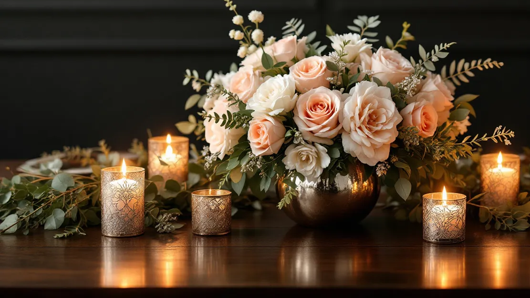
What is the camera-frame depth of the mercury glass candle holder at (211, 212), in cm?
214.8
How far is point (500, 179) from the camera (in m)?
2.26
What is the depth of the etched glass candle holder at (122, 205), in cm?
213.5
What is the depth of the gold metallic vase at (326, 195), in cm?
216.7
